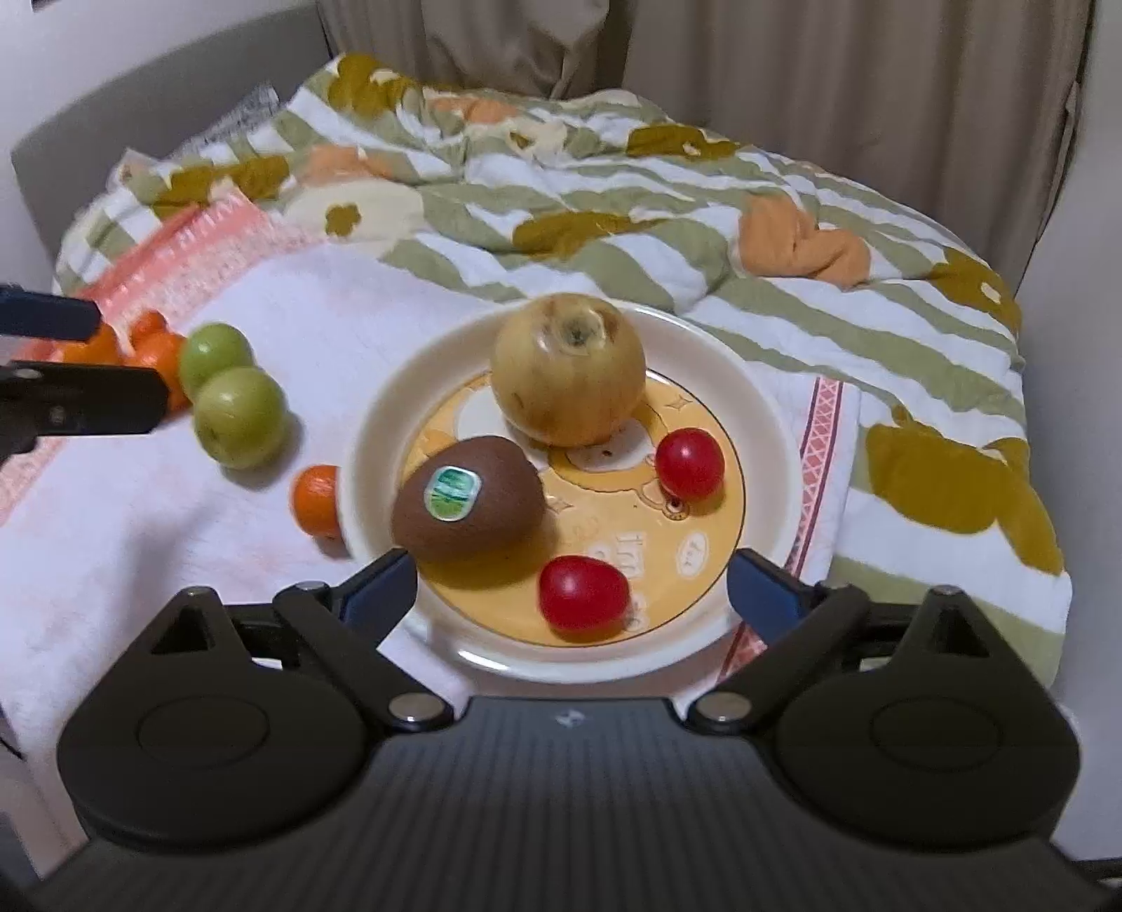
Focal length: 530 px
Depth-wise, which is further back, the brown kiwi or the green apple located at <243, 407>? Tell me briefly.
The more distant is the green apple.

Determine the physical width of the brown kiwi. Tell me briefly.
I'd put it at 0.061 m.

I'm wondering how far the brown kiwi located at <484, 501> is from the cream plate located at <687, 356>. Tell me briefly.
About 0.142 m.

